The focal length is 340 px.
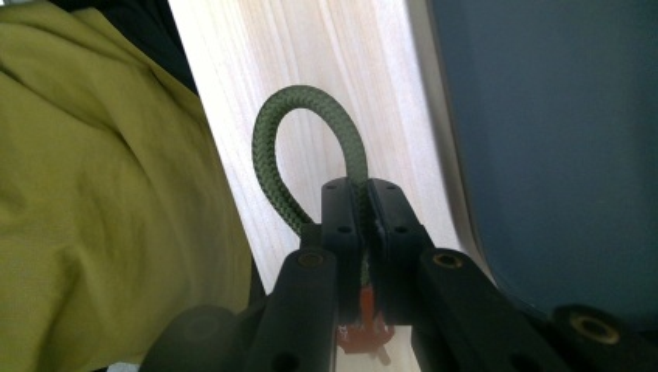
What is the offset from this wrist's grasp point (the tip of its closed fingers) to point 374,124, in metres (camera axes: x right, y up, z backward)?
(0.016, 0.039, -0.069)

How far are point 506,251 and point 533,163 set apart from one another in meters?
0.049

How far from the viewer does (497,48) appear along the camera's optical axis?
0.162 meters

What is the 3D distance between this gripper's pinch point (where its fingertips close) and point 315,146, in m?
0.084

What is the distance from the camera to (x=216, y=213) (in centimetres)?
25.5

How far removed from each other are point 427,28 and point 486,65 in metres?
0.034

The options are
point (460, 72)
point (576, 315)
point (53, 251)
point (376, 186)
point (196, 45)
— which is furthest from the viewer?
point (53, 251)

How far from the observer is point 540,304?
18.6 cm

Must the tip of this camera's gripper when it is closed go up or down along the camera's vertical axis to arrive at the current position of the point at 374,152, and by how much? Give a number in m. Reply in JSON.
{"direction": "up", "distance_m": 0.025}

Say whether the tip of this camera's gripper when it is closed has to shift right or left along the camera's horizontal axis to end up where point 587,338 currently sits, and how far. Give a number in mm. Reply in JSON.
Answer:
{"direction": "right", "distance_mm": 32}

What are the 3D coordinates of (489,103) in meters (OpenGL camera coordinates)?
(0.081, 0.041, -0.168)

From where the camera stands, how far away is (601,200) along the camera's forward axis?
16.9 cm

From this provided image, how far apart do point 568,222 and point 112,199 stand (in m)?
0.285

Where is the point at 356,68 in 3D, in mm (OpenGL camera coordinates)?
(14, 61, -176)

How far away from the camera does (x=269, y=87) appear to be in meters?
0.186

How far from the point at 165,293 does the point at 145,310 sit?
2.1cm

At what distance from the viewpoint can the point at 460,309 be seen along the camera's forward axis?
0.057 meters

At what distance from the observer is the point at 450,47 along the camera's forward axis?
0.166m

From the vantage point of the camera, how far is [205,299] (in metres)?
0.269

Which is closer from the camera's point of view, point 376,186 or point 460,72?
point 376,186

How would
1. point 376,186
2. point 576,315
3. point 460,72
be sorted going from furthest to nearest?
1. point 460,72
2. point 376,186
3. point 576,315

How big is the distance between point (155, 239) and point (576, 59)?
0.278 meters

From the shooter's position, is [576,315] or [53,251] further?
[53,251]

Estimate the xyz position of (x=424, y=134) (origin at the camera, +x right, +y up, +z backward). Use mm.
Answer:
(51, 27, -178)

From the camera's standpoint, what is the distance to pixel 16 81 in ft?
0.793

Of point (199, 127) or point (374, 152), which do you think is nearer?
point (374, 152)
